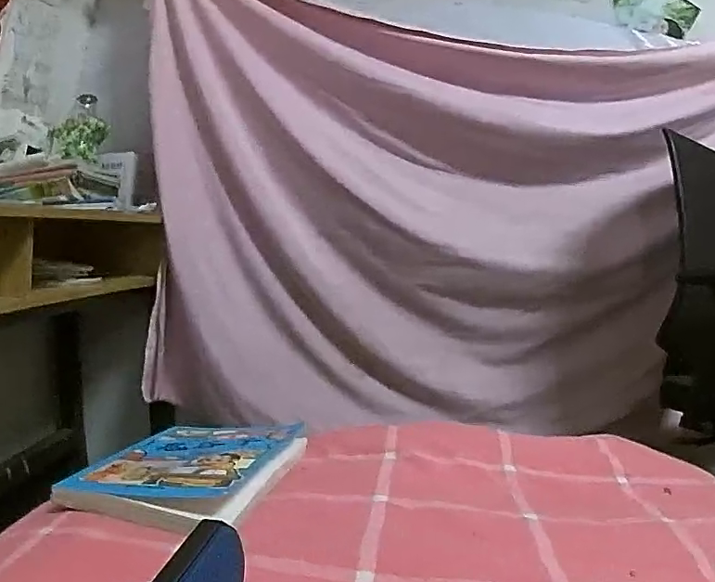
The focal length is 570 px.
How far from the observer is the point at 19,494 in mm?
1095

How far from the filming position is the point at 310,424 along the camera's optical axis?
47.49 inches

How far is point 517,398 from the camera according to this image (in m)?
1.199

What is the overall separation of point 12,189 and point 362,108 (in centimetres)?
76.8

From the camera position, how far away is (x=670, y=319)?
914mm

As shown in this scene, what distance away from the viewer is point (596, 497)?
15.79 inches

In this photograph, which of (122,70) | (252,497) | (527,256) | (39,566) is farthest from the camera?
(122,70)

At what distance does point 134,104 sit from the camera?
129.3 cm

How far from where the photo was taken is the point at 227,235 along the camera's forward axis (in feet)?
4.007

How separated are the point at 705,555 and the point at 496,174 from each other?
1.023 m

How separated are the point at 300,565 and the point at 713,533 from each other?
0.286 meters

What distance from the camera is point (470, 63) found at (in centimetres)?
118.3

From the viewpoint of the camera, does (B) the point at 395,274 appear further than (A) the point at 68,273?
Yes

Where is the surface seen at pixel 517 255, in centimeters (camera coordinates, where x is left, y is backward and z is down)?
(-33.6, -117.8, -7.8)

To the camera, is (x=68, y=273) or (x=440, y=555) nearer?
(x=440, y=555)

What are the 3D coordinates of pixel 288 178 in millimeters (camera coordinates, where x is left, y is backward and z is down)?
(152, -1213, -242)

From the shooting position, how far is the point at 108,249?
1172mm

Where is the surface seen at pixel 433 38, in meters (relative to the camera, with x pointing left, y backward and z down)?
(-0.145, -1.180, -0.566)

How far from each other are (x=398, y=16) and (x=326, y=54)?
8.12 inches

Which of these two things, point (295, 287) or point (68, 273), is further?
point (295, 287)

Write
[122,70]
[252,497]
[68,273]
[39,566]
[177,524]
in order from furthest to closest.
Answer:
[122,70] > [68,273] > [252,497] > [177,524] > [39,566]

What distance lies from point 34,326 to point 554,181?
1.284 m

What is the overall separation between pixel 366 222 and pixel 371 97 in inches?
11.13
